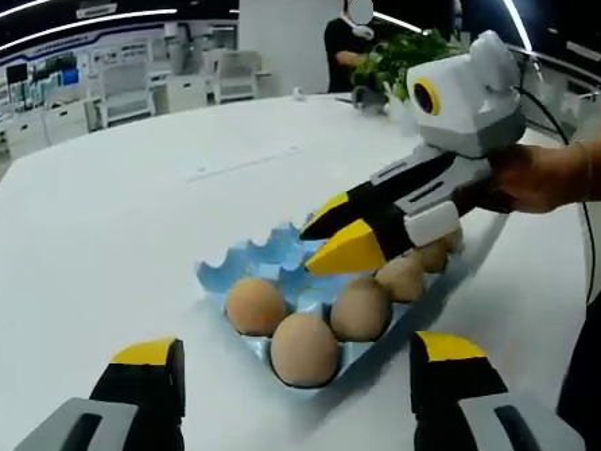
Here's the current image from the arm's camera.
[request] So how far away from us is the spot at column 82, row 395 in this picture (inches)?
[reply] ~6 in
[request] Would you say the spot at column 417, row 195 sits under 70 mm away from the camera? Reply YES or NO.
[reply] NO
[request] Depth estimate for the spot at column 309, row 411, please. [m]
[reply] ~0.16 m
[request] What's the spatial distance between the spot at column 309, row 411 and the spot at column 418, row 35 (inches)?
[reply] ~37 in
